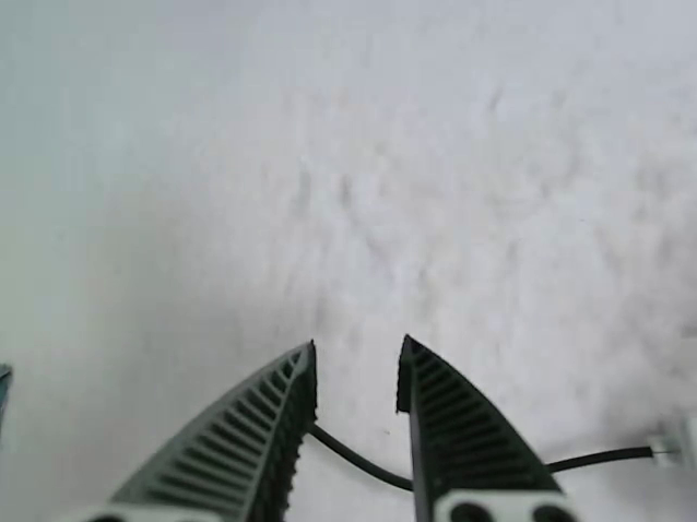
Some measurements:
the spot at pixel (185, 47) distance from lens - 0.214 m
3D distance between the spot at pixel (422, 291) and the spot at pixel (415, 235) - 0.021 m
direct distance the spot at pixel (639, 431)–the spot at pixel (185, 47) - 0.225 m
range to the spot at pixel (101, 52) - 0.220 m
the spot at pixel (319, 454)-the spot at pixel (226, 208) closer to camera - the spot at pixel (319, 454)
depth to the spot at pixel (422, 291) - 0.177 m
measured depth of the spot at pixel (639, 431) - 0.159 m
